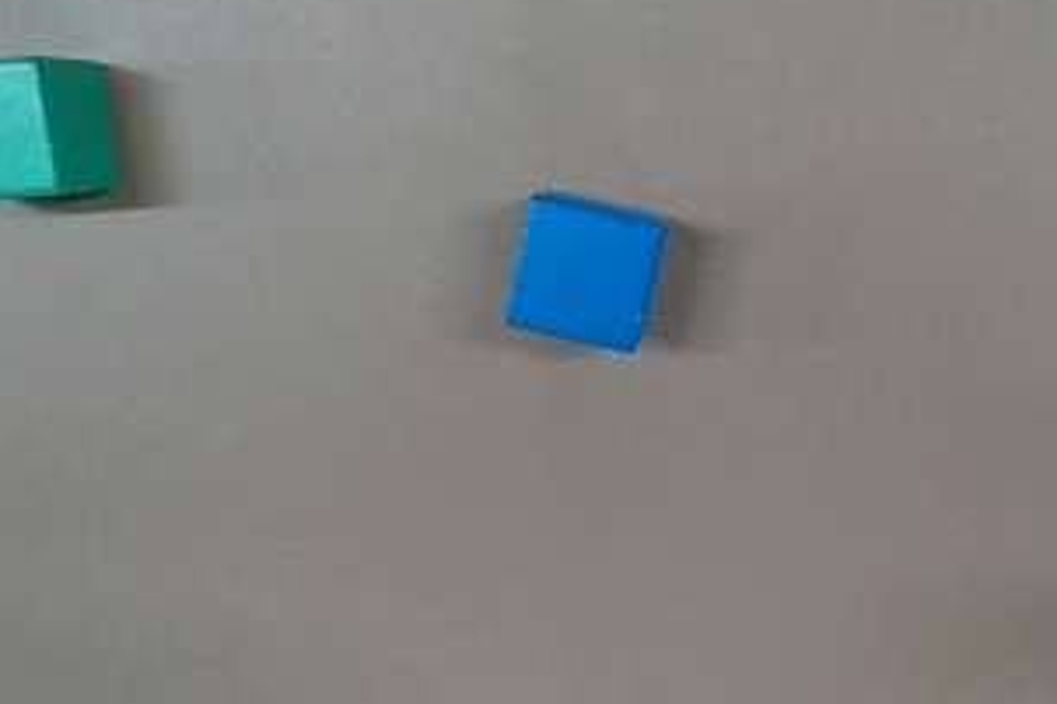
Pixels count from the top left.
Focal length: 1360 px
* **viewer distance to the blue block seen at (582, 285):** 49.7 cm
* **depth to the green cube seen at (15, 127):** 49.5 cm
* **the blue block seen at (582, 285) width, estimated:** 5.0 cm
